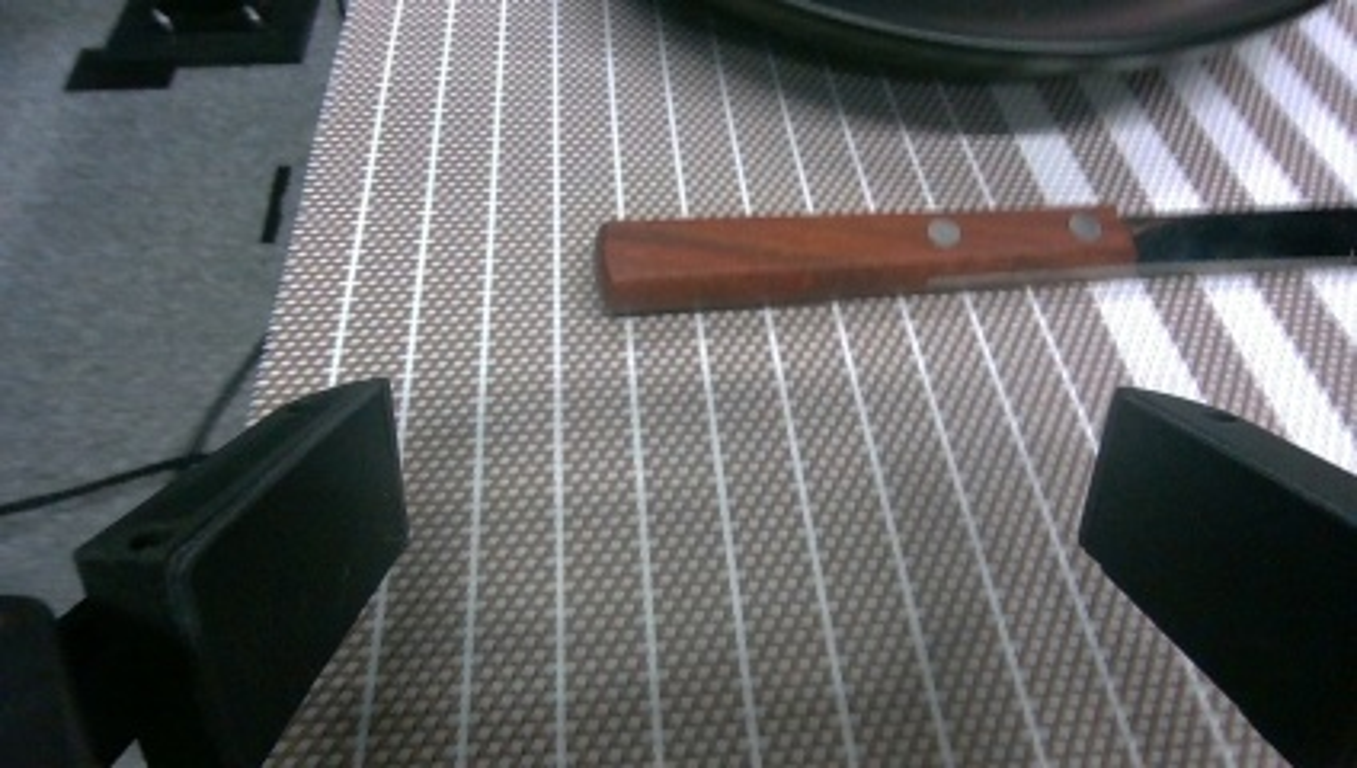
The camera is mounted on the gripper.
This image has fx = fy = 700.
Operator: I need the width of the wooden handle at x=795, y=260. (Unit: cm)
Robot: My estimate is 1.5 centimeters.
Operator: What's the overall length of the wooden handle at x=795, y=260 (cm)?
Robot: Around 10.1 centimeters, longest side.
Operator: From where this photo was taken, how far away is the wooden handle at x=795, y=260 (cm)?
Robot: I'd say 12.3 centimeters.
